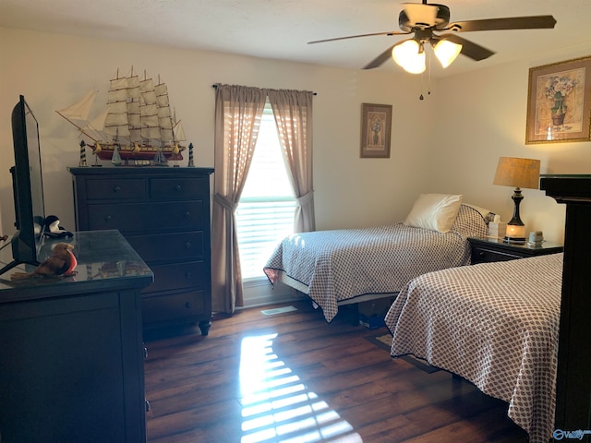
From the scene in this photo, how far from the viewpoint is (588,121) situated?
363 cm

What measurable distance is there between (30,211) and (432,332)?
2063 mm

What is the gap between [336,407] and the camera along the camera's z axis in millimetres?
2512

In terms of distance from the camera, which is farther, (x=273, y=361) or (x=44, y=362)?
(x=273, y=361)

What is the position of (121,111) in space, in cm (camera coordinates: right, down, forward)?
(-132, -84, 331)

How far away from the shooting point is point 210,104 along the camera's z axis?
3959 millimetres

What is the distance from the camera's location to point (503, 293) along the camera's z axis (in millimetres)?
2299

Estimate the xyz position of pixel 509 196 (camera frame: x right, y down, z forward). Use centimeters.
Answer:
(213, -25, 436)

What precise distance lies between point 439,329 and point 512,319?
1.50ft

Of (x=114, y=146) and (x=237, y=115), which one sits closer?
(x=114, y=146)

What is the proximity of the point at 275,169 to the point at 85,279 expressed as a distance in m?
3.18

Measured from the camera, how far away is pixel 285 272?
4.03 meters

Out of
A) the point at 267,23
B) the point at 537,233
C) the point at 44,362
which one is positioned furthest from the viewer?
the point at 537,233

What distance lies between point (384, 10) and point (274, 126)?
1.70 m

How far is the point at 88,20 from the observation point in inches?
120

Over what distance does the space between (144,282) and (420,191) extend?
437 centimetres

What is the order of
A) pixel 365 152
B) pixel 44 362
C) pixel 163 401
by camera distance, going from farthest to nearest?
pixel 365 152 > pixel 163 401 > pixel 44 362

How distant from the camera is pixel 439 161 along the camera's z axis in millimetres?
5125

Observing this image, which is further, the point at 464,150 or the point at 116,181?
the point at 464,150

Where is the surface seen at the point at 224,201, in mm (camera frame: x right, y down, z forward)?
(-652, -183, 4039)

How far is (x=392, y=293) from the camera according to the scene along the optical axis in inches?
145

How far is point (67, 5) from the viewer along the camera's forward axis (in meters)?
2.76

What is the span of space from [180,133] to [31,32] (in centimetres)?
128
